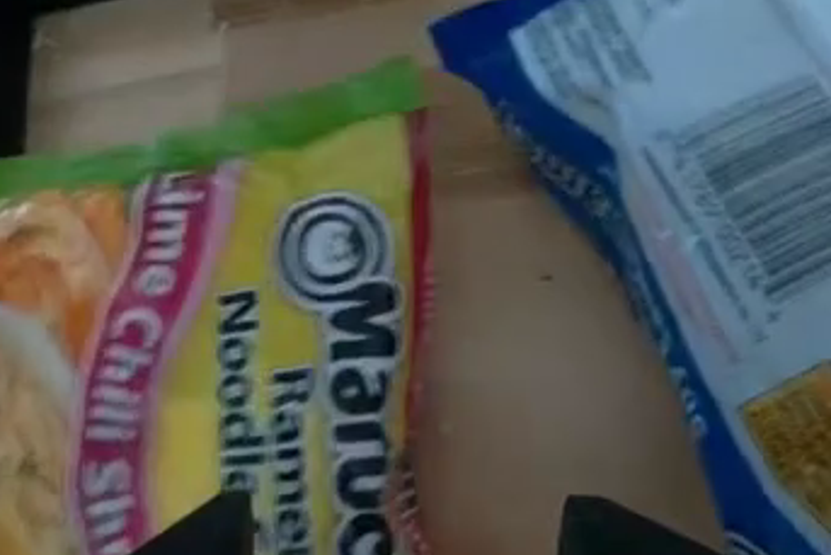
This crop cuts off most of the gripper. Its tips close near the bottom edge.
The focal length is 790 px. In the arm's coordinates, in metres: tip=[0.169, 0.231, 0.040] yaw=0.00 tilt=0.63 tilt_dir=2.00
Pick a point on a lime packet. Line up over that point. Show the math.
Lime packet: at (180, 410)
Where the gripper would land: (468, 544)
Offset right in the picture ≈ -0.043 m
Offset up in the picture ≈ 0.022 m
Picture right, in the arm's axes = (cos(yaw), sin(yaw)) = (cos(0.00), sin(0.00)) = (1.000, 0.000)
Picture up, in the arm's axes = (-sin(yaw), cos(yaw)) = (0.000, 1.000)
Move = offset right * picture right + offset up * picture up = -0.043 * (1.000, 0.000) + 0.022 * (0.000, 1.000) = (-0.043, 0.022) m
Target = tip + move = (0.169, 0.231) + (-0.043, 0.022) = (0.126, 0.253) m
Length of the move = sqrt((-0.043)^2 + 0.022^2) = 0.048 m
Lined up before moving (within 0.02 m)? 0.048 >= 0.02, so no
